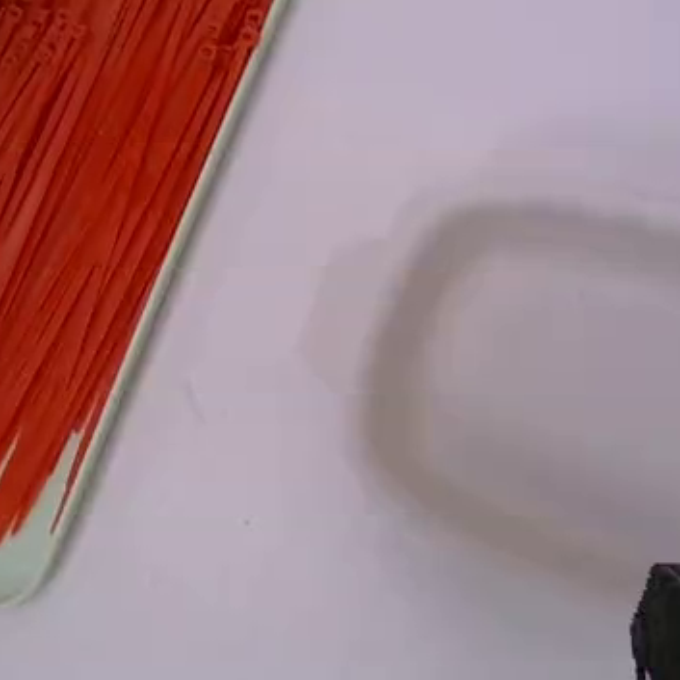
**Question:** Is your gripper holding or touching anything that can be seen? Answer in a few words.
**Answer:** Nothing that can be seen.

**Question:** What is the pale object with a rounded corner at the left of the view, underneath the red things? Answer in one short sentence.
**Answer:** It is a shallow, pale tray.

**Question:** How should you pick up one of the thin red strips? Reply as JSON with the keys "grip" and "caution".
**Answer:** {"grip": "pinch a single strip lightly near one end", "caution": "lift slowly so the neighbouring strips are not dragged along"}

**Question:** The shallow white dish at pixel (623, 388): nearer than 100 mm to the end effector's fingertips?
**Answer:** No

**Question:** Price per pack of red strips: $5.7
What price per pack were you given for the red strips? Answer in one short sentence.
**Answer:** The price given is $5.7 per pack.

